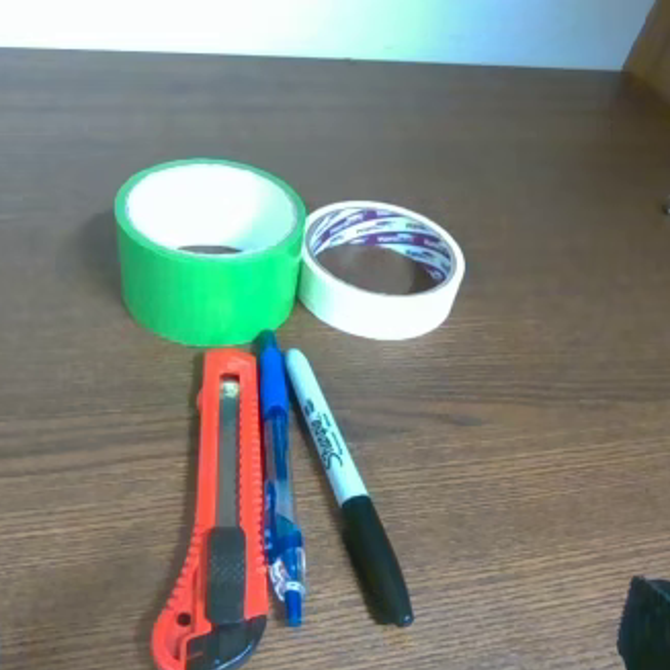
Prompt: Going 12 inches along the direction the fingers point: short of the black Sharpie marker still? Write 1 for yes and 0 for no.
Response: 0

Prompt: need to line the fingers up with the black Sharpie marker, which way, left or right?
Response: right

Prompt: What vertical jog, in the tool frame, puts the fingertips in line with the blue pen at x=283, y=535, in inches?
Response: 3 inches down

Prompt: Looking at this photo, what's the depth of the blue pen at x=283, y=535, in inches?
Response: 10 inches

